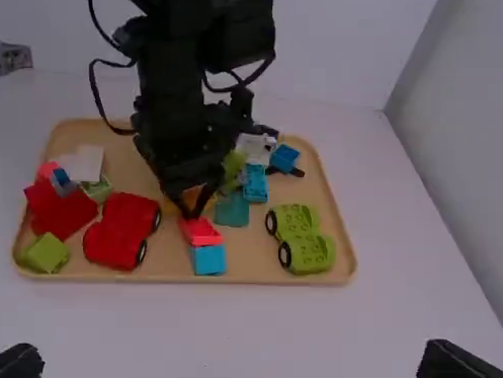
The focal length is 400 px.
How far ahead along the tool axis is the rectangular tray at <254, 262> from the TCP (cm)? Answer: 31.4
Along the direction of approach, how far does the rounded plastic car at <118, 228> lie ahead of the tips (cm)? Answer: 30.2
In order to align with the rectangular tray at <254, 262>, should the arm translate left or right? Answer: right
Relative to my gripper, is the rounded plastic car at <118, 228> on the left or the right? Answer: left
